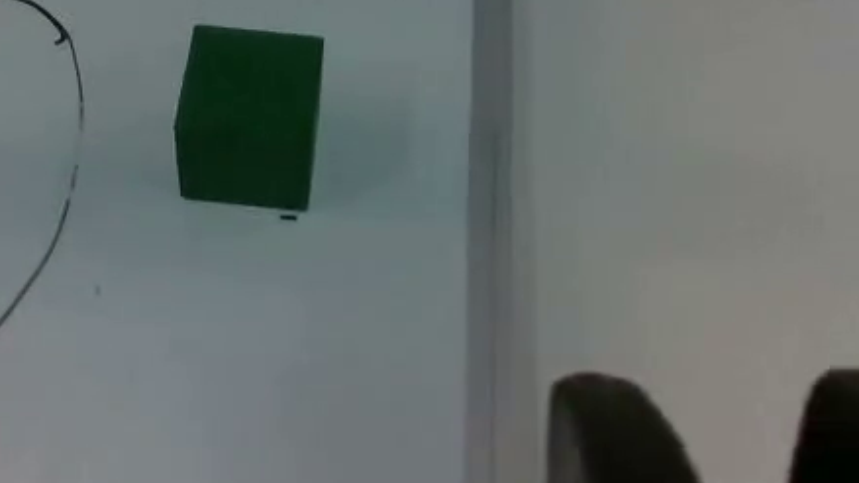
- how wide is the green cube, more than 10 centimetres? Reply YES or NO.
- NO.
